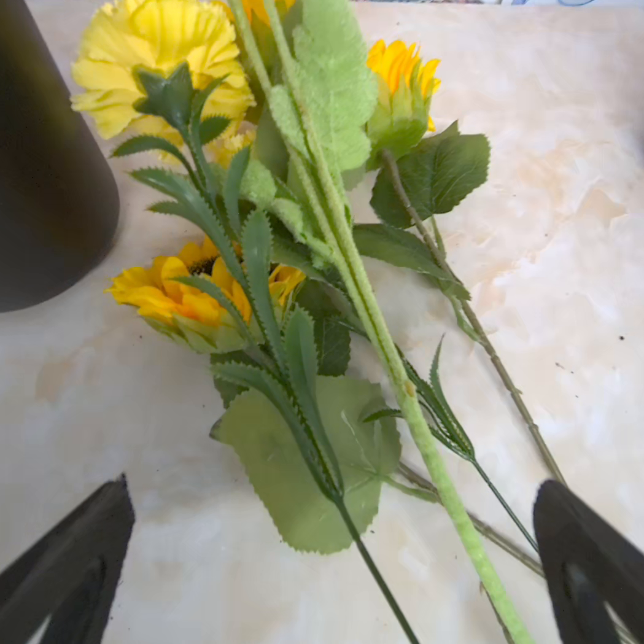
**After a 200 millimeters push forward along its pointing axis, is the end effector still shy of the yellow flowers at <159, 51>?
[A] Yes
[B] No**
B

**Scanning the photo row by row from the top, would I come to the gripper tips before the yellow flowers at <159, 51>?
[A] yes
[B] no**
B

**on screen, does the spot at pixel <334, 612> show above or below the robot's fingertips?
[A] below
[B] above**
A

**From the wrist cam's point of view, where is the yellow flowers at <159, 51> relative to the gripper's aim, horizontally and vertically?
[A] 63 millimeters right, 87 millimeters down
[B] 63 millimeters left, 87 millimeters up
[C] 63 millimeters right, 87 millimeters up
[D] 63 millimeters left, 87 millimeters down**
B

